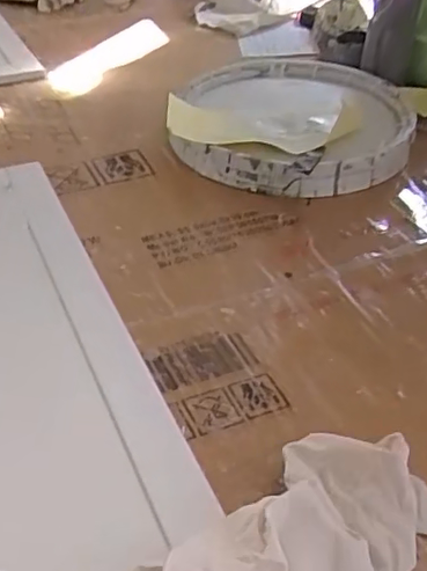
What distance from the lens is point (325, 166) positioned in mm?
713

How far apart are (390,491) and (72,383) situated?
314 millimetres

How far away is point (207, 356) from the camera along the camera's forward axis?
1.763 ft

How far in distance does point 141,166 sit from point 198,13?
19.93 inches

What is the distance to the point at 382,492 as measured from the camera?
40.9 cm

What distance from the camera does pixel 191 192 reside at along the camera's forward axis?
733 millimetres

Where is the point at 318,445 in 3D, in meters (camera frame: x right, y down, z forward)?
(0.069, 0.105, 0.425)

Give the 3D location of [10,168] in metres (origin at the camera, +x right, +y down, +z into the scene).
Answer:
(-0.233, -0.134, 0.753)

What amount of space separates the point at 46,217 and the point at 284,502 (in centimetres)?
41.8

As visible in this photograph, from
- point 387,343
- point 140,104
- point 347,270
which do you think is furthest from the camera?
point 140,104

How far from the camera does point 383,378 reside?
52.3cm

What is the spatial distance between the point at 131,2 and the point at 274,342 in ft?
3.240

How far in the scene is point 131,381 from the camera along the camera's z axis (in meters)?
0.499

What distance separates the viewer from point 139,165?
2.558 feet

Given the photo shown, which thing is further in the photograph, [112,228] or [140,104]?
[140,104]

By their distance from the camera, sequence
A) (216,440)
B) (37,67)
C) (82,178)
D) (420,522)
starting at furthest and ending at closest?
1. (37,67)
2. (82,178)
3. (216,440)
4. (420,522)

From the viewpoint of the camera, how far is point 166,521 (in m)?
0.391

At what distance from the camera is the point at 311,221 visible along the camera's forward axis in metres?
0.695

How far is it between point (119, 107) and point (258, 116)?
0.188 m

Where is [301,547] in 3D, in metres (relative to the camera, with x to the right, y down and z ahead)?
(0.048, 0.144, 0.352)

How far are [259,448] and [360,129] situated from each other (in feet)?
1.470

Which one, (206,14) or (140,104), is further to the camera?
(206,14)

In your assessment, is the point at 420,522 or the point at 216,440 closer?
the point at 420,522
